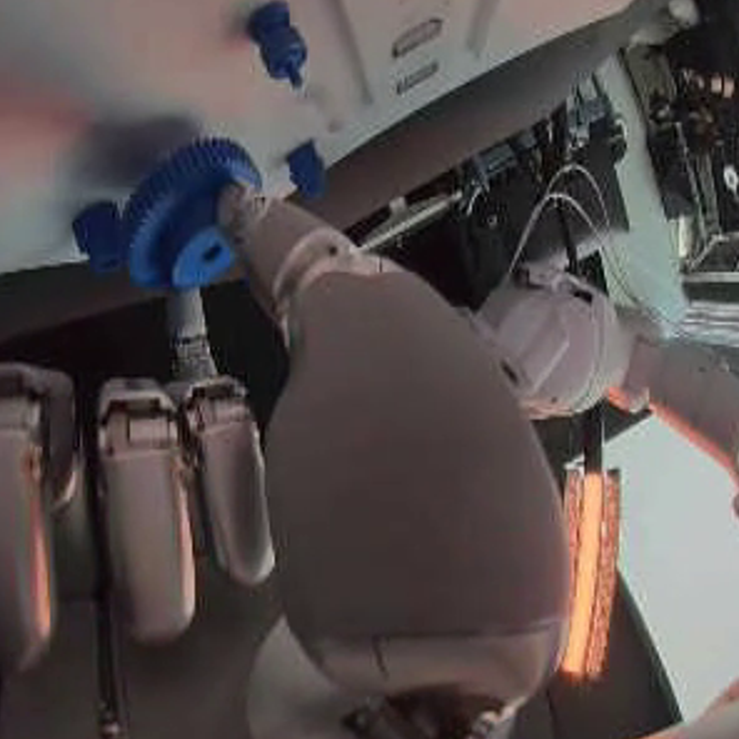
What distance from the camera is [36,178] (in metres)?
0.07

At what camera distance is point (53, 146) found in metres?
0.06

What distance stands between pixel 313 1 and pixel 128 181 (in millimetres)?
92

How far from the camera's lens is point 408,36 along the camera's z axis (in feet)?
0.38

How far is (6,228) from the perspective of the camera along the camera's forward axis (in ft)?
0.23

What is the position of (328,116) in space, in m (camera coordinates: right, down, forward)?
(-0.017, -0.108, 0.160)

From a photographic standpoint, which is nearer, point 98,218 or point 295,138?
point 98,218

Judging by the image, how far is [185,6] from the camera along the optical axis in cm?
5.6

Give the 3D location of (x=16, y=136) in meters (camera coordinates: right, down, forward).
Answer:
(-0.091, -0.051, 0.047)

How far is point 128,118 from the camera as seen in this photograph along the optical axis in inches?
3.00

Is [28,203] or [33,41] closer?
[33,41]

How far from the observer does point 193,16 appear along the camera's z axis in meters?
0.06

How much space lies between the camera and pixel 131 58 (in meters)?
0.06

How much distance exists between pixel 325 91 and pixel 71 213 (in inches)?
4.84

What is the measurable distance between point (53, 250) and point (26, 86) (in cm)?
9.3

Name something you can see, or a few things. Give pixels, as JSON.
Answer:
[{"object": "gear", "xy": [188, 210]}]

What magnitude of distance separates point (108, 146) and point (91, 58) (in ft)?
0.12

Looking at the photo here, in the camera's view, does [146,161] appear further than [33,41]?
Yes
